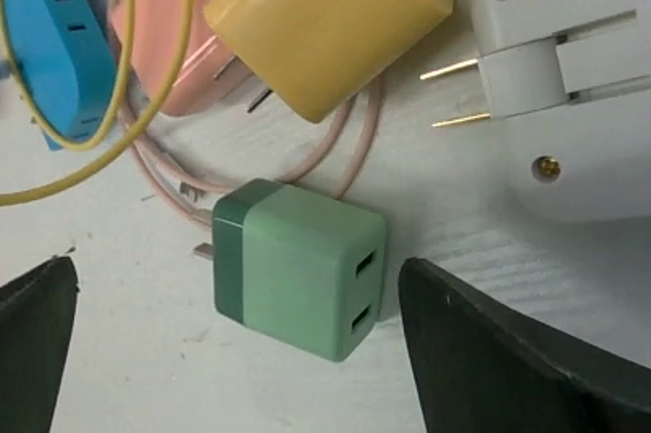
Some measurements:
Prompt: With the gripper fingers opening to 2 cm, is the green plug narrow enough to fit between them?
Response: nope

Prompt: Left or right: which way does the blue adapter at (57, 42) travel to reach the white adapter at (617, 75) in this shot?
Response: right

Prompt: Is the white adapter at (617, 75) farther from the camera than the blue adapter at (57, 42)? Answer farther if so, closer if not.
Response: closer

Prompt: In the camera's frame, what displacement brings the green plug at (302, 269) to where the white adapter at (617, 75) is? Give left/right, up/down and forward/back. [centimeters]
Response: right 5.7 cm, then up 4.3 cm, then back 4.6 cm

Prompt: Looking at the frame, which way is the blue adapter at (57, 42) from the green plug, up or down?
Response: up

